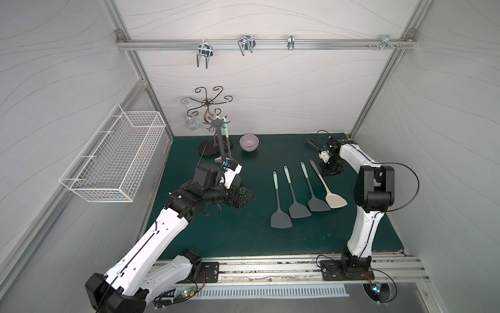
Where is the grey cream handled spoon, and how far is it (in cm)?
(330, 197), 95.7 cm
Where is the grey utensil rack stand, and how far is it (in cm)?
(218, 124), 71.9 cm
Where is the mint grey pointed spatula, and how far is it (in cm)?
(225, 125), 75.7 cm
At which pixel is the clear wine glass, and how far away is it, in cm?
(191, 121), 101.3 cm
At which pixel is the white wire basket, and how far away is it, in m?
(110, 166), 0.692 m
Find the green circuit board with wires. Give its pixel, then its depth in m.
(161, 301), 0.681 m
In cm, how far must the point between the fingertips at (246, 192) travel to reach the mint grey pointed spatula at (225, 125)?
27.4
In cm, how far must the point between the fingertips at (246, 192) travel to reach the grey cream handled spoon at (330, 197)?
48.3
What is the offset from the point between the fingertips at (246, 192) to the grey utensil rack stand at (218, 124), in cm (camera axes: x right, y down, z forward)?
-10.4, -25.6, 0.8
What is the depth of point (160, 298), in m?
0.691
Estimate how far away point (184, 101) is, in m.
0.936
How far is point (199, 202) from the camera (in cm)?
51.1
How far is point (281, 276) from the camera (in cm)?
74.5
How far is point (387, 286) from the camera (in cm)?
73.0
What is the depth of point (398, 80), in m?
0.901
